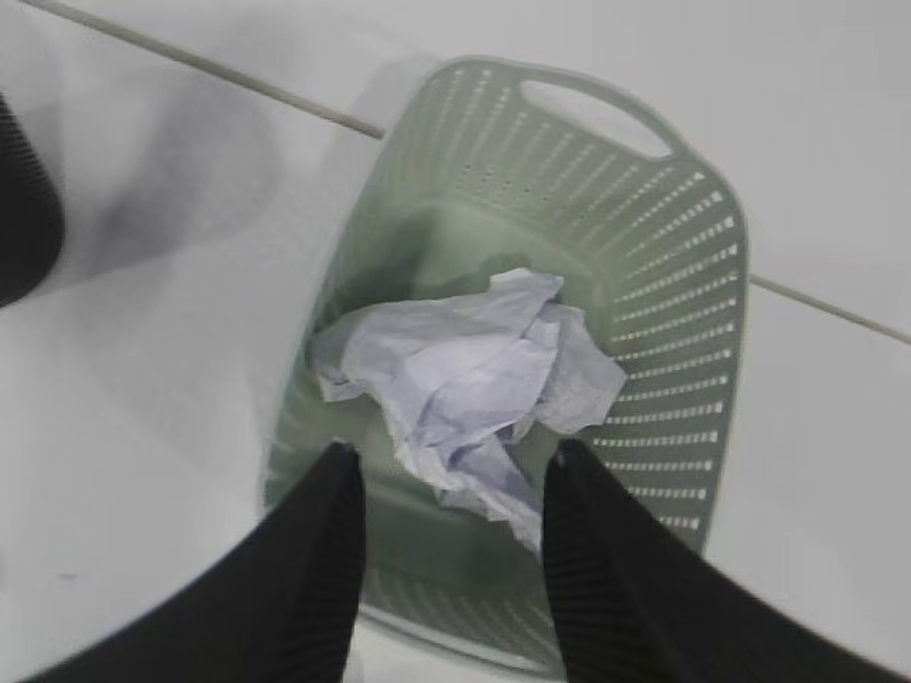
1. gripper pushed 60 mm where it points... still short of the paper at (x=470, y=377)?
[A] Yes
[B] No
[A] Yes
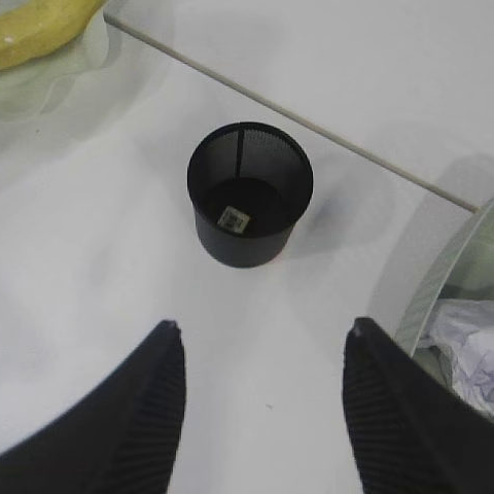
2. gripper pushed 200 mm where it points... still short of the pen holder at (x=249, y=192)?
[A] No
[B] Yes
[B] Yes
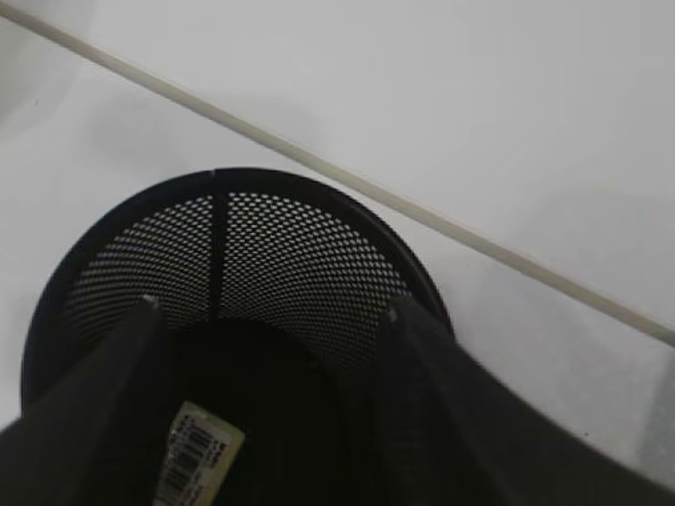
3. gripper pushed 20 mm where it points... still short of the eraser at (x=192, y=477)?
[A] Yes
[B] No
[A] Yes
